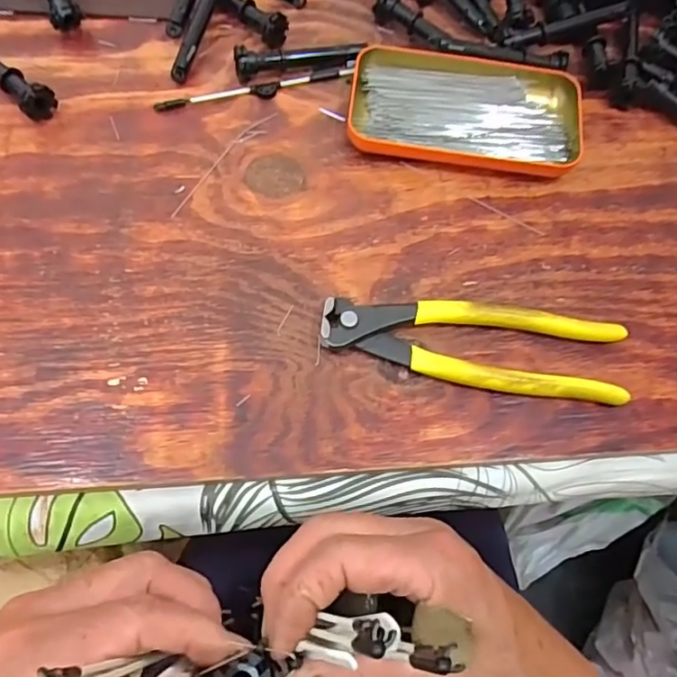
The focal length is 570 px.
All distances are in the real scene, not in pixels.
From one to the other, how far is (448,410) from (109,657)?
0.19m

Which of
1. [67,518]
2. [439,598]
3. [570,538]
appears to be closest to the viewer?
[439,598]

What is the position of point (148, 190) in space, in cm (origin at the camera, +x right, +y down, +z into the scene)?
(-11.4, -8.8, 34.3)

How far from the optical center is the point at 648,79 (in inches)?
15.10

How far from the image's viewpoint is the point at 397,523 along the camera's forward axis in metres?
0.26

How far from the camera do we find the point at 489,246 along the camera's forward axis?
13.57 inches

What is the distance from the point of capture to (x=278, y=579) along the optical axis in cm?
24.2

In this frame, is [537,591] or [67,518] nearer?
[67,518]

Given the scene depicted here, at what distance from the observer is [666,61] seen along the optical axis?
39.8 centimetres

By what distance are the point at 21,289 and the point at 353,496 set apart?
213mm

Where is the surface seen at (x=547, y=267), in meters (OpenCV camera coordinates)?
(0.125, -0.042, 0.343)

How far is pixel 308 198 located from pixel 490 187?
115mm

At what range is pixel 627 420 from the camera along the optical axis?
31.2cm

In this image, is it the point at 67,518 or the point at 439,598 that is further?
the point at 67,518

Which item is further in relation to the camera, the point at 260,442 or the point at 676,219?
the point at 676,219

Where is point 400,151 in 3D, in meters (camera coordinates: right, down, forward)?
(0.038, -0.116, 0.357)

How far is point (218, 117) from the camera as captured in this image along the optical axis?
36.7 cm

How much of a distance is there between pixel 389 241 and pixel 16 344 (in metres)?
0.21

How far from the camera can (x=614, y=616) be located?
897 mm

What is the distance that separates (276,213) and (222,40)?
0.15 meters

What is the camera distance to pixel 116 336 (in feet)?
1.01

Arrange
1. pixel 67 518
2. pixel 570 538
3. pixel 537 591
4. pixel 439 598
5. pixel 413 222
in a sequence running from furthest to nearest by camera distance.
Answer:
pixel 537 591 > pixel 570 538 > pixel 413 222 > pixel 67 518 > pixel 439 598

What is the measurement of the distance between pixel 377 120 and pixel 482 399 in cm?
18.8
